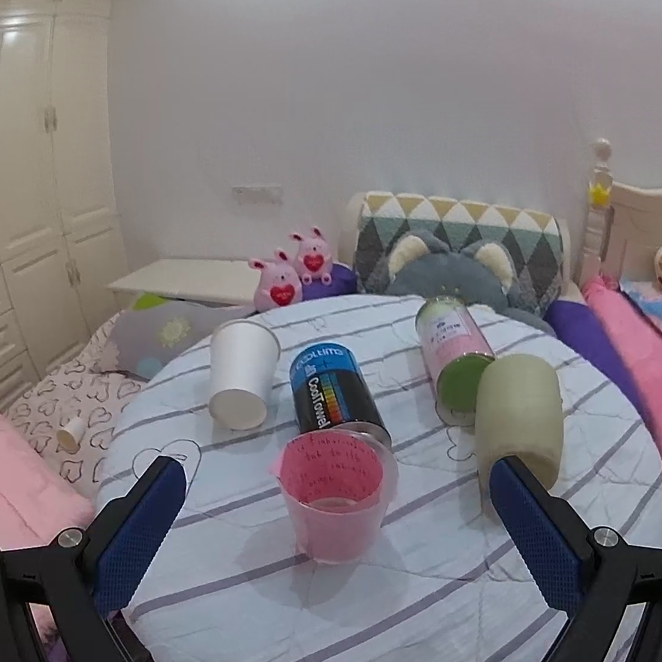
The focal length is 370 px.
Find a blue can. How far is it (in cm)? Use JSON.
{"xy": [335, 390], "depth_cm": 27.3}
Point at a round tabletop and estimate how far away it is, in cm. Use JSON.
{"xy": [404, 630], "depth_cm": 16.4}
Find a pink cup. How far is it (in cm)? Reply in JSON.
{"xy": [338, 498], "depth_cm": 25.2}
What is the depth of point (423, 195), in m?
1.173
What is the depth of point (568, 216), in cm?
102.5
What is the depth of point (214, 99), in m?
1.248
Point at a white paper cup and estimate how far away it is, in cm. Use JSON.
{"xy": [242, 381], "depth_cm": 30.1}
